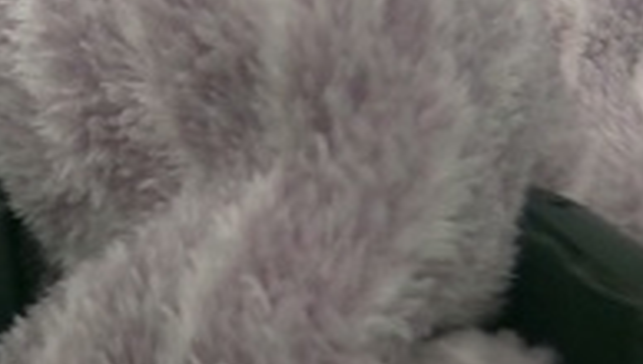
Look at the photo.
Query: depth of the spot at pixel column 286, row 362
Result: 6.9 centimetres
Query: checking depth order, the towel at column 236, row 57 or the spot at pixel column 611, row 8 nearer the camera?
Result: the towel at column 236, row 57
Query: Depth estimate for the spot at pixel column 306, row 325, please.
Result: 7.1 centimetres
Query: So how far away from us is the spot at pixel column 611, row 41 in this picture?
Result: 11.7 centimetres
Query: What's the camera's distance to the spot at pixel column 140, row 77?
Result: 8.0 centimetres
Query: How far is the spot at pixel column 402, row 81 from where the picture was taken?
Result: 7.9 centimetres
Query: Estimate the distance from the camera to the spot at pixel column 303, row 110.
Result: 7.8 centimetres
